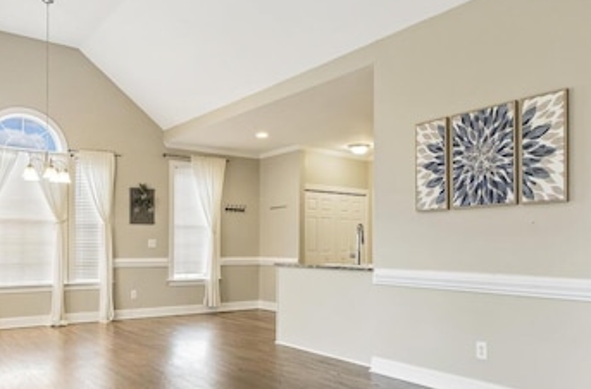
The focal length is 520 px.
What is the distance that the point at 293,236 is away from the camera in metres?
8.47

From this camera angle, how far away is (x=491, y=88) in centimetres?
387

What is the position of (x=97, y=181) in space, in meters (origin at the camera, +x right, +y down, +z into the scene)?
(-2.89, -0.18, 7.37)

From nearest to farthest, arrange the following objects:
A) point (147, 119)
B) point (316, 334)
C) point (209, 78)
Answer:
point (316, 334)
point (209, 78)
point (147, 119)

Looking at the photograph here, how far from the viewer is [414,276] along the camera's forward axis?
166 inches

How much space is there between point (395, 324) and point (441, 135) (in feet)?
5.12

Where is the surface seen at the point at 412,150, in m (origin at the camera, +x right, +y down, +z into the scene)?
(0.92, -0.33, 4.35)

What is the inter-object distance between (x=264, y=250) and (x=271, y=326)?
2177 millimetres

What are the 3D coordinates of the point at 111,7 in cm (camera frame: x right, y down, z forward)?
(-220, -218, 625)

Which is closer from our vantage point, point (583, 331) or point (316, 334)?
point (583, 331)

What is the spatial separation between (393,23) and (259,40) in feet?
5.10

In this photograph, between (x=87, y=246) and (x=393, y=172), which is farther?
(x=87, y=246)

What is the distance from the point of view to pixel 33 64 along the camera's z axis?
23.2ft

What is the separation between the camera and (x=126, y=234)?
765 centimetres

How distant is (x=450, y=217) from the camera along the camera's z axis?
4047mm

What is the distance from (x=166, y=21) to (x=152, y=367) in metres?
3.84

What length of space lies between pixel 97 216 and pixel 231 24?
3.53 meters

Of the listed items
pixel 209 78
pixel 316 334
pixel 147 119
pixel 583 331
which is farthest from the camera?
pixel 147 119

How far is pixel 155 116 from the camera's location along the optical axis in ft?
26.2

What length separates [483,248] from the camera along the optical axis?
3819 mm

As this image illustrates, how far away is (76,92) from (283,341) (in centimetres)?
466

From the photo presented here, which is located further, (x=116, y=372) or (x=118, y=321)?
(x=118, y=321)

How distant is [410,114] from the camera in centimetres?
439
